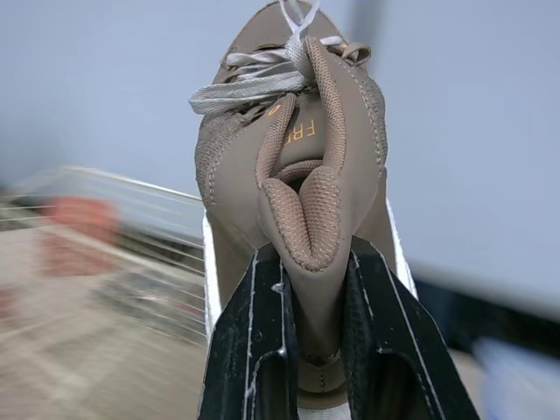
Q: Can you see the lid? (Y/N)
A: N
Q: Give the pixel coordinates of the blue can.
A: no blue can visible
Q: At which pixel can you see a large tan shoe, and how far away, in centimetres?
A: column 292, row 158, 10.6 cm
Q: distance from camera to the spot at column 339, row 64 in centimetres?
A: ~10.5 cm
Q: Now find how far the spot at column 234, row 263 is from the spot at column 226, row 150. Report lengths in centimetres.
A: ~3.8 cm
